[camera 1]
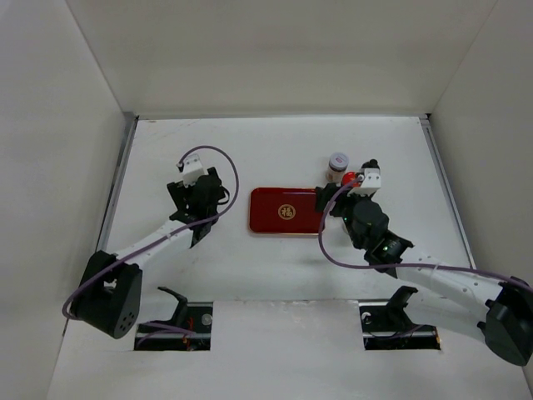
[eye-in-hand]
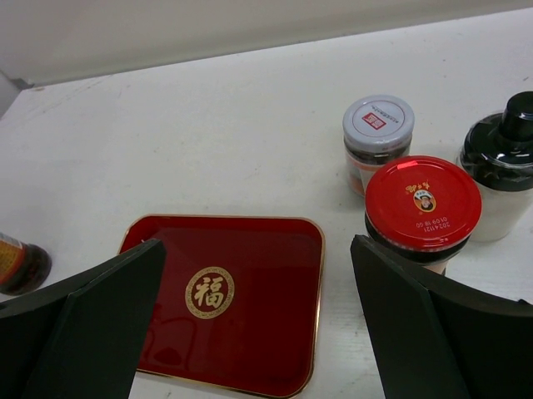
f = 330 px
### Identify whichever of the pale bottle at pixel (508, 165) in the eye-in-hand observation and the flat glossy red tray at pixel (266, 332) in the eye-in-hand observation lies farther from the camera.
flat glossy red tray

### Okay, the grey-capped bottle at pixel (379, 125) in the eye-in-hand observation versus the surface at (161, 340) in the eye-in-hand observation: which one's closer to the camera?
grey-capped bottle at pixel (379, 125) in the eye-in-hand observation

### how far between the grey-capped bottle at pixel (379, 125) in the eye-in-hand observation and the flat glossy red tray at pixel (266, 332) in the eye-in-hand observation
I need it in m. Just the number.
0.215

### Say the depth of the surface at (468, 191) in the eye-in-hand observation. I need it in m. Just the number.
0.189

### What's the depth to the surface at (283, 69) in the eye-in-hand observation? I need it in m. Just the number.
0.512

